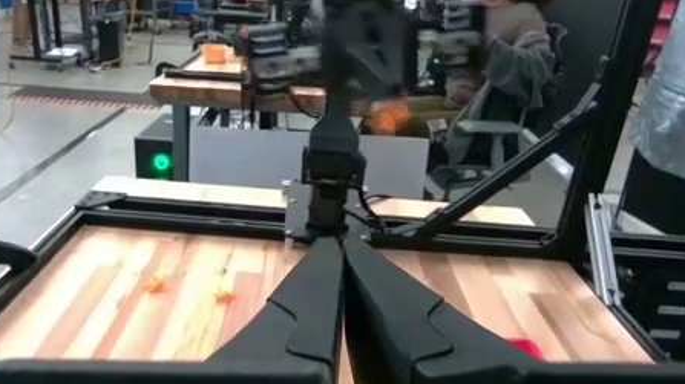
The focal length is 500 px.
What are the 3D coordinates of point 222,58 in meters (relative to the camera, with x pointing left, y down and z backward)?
(0.516, -0.573, -2.079)

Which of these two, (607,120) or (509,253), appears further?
(509,253)

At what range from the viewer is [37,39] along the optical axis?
523.0cm

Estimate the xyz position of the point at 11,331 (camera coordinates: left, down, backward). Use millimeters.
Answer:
(348, 147, -494)

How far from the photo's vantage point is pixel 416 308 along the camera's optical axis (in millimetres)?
74

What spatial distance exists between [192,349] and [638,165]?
3.083 meters

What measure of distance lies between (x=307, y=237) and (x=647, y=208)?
2.757m

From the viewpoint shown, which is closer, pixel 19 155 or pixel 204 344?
pixel 204 344

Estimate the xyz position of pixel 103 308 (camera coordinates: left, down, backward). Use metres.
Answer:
(0.273, 0.133, -0.546)

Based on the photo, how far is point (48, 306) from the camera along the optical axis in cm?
53.6

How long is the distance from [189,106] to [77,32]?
15.943 feet

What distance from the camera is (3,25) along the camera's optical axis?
5.410 meters

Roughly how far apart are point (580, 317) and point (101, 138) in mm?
3670

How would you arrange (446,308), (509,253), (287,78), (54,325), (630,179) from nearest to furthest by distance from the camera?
1. (446,308)
2. (287,78)
3. (54,325)
4. (509,253)
5. (630,179)

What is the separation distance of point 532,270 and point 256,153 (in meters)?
1.103

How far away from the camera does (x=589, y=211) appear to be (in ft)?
2.384

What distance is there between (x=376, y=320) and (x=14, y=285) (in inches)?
24.19

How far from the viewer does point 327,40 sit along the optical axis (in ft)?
1.158

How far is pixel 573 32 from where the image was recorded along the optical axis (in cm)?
352.3

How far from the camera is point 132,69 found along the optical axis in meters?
5.507

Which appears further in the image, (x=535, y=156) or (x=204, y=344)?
(x=535, y=156)

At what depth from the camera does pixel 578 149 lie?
72.1cm

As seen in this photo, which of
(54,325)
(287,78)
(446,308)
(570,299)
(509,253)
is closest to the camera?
(446,308)
